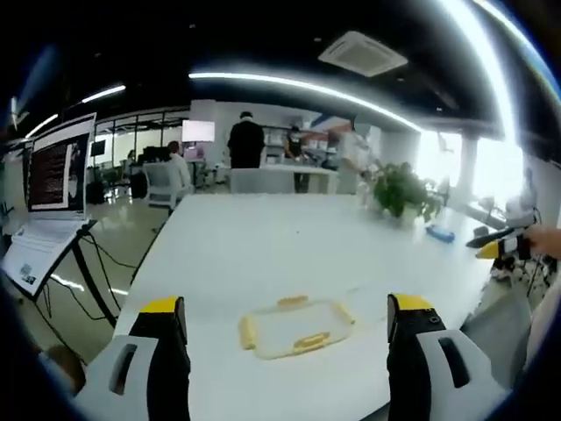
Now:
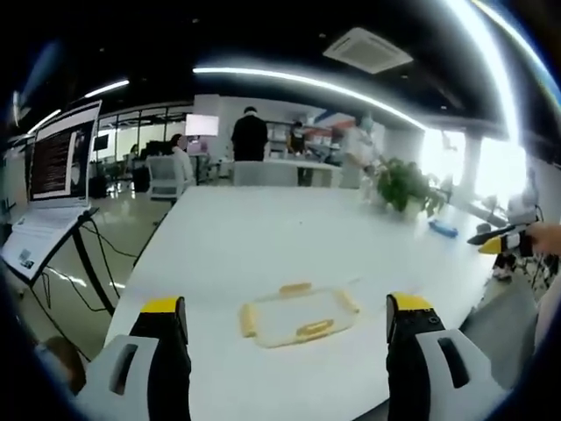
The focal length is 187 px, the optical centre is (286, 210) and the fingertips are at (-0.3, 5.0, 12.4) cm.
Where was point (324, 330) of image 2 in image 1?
[321, 341]
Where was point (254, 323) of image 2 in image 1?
[253, 335]
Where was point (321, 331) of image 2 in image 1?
[318, 342]
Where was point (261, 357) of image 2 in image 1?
[260, 368]
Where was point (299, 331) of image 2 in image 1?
[296, 344]
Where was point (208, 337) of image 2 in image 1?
[208, 349]
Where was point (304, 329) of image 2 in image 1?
[302, 341]
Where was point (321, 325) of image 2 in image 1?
[317, 338]
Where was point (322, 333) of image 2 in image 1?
[318, 345]
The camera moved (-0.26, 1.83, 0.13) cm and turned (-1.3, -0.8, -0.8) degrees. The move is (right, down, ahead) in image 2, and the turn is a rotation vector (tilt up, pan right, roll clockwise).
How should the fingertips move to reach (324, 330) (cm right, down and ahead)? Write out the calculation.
In image 1: (321, 341)
Lens distortion: too large to triangulate
Depth ≈ 23.8 cm
Right of the camera ≈ 5.9 cm
Down from the camera ≈ 18.3 cm
Offset = (right, down, depth) - fingertips = (5.9, 18.3, 23.8) - (-0.3, 5.0, 12.4) = (6.2, 13.3, 11.4) cm
If I closed now, would that point be between the fingertips? no
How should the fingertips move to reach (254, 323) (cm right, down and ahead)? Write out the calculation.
In image 1: (253, 335)
Lens distortion: too large to triangulate
Depth ≈ 25.9 cm
Right of the camera ≈ -5.1 cm
Down from the camera ≈ 18.2 cm
Offset = (right, down, depth) - fingertips = (-5.1, 18.2, 25.9) - (-0.3, 5.0, 12.4) = (-4.8, 13.2, 13.5) cm
If I closed now, would that point be between the fingertips? no
